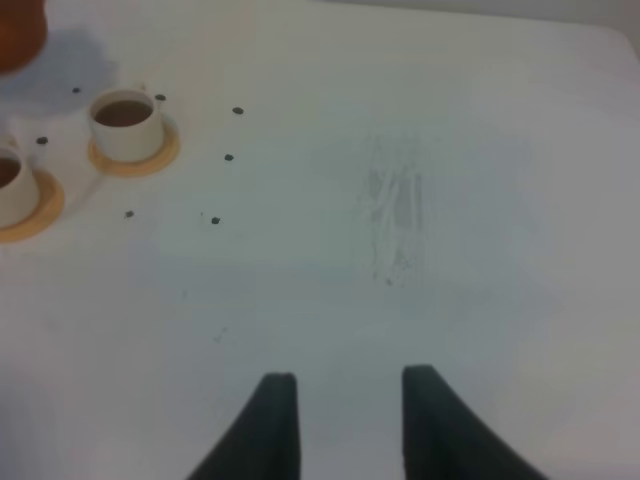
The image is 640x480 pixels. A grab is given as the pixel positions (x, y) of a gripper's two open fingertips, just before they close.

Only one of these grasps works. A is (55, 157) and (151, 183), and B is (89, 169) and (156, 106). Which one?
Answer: B

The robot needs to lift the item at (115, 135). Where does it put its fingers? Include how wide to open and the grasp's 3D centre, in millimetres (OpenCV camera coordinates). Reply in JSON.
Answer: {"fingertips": [[80, 147], [177, 129]], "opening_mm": 74, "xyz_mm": [-146, -82, 470]}

